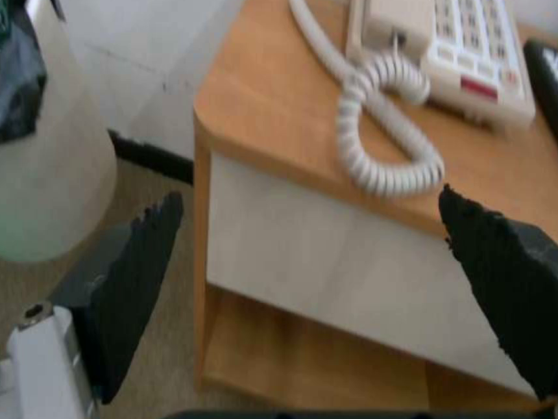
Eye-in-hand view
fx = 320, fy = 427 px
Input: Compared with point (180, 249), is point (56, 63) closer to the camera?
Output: yes
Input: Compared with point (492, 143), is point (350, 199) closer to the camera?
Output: yes
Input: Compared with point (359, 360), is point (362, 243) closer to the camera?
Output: yes
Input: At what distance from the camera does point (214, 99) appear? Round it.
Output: about 21 centimeters
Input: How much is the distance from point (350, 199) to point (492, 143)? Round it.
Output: about 15 centimeters
